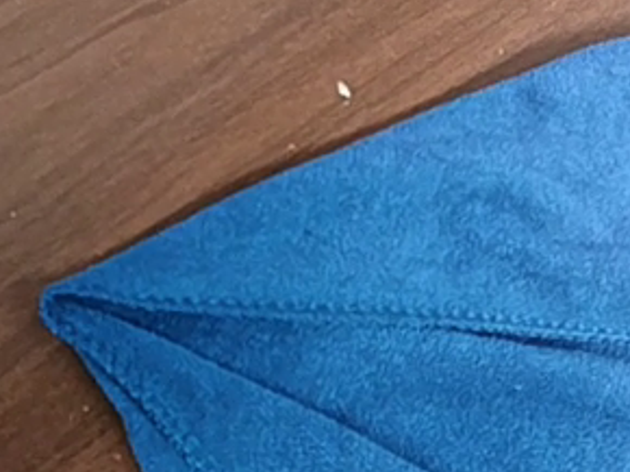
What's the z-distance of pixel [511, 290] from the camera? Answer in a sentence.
Looking through the camera, pixel [511, 290] is about 211 millimeters away.
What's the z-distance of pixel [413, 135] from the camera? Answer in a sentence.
Looking through the camera, pixel [413, 135] is about 218 millimeters away.
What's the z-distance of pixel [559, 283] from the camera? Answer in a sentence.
Looking through the camera, pixel [559, 283] is about 209 millimeters away.
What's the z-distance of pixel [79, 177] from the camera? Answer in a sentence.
Looking through the camera, pixel [79, 177] is about 206 millimeters away.
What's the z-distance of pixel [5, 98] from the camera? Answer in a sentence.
Looking through the camera, pixel [5, 98] is about 211 millimeters away.
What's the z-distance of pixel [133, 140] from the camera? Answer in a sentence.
Looking through the camera, pixel [133, 140] is about 213 millimeters away.
